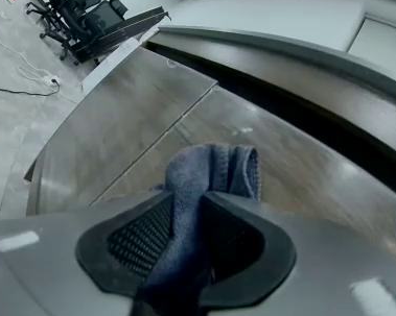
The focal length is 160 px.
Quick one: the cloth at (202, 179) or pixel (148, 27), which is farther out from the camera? pixel (148, 27)
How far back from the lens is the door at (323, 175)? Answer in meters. 0.095m
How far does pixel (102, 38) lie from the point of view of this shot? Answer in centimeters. 164.6cm
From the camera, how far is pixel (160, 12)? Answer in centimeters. 182.2cm
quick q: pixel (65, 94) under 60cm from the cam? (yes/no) no
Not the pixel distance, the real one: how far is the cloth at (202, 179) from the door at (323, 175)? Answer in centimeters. 8.4cm
